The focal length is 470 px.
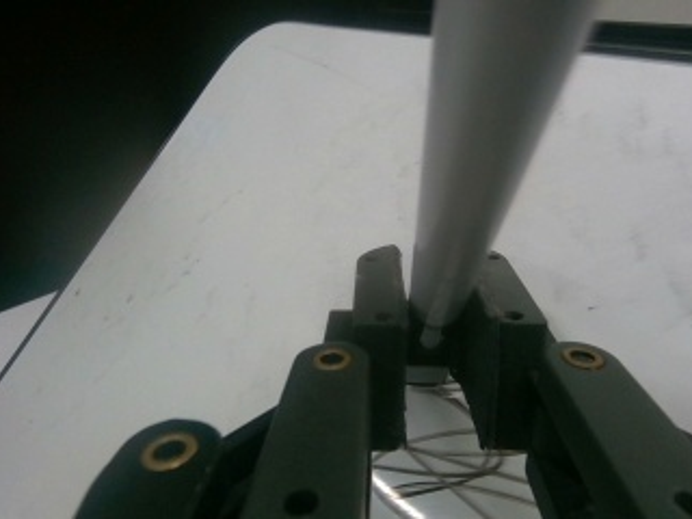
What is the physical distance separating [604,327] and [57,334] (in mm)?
226

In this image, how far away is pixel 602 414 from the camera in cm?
5.6

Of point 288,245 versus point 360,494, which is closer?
point 360,494

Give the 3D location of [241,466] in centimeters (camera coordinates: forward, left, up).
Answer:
(6.6, 1.4, -2.8)

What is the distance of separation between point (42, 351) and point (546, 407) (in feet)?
0.760

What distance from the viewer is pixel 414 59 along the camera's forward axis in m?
0.176

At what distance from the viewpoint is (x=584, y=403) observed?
5.8cm

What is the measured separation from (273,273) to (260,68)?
0.118m

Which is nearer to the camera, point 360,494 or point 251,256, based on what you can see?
point 360,494

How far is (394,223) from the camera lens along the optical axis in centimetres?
14.7

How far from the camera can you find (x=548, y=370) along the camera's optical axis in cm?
6.7

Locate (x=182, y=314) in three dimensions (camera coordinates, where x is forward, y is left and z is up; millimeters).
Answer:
(183, 61, -21)

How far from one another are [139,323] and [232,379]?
0.062 m

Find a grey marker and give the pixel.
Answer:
(481, 139)

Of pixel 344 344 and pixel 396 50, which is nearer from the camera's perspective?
pixel 344 344

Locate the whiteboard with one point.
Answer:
(686, 217)

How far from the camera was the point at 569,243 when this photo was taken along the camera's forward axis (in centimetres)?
11.8

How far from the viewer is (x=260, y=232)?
0.587 ft

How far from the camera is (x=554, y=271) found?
118mm
